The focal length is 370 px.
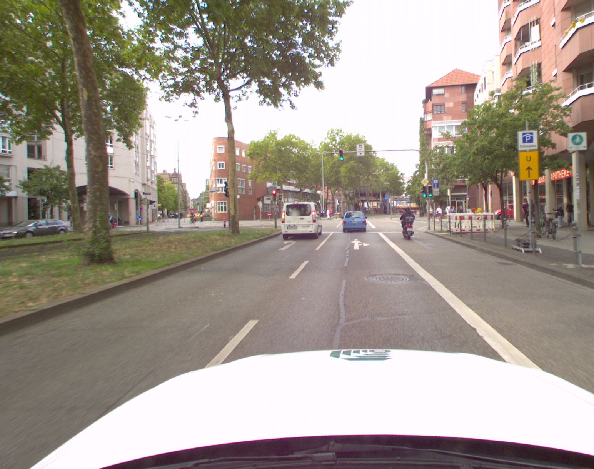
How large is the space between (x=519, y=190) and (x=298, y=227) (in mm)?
23431

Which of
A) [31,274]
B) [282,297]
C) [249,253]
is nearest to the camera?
[282,297]

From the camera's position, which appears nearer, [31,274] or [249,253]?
[31,274]

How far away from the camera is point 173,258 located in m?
11.2

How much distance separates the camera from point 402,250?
13.5 metres

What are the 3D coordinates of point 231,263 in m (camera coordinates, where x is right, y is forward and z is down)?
(-1.81, 11.46, 0.80)

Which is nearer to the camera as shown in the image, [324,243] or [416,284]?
[416,284]

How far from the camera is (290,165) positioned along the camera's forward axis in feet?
227

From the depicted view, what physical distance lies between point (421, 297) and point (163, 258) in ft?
24.6

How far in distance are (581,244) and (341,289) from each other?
1007 centimetres

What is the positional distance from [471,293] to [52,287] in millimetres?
7538

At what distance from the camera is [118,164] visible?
53.2 m

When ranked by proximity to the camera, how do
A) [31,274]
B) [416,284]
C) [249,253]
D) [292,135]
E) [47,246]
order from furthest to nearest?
1. [292,135]
2. [47,246]
3. [249,253]
4. [31,274]
5. [416,284]

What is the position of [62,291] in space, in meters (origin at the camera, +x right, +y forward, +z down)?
(-3.85, 7.10, 0.92)

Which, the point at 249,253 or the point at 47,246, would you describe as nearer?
the point at 249,253

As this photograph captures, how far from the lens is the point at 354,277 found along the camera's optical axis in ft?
27.6

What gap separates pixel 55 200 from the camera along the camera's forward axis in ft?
129

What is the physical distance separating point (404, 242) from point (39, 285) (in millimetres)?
12851

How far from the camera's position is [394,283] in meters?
7.58

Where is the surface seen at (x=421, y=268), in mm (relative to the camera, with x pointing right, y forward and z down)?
(3263, 9329, 866)

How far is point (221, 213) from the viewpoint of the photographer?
8219 centimetres

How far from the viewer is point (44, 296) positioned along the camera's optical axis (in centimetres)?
684

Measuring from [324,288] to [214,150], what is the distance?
258 ft
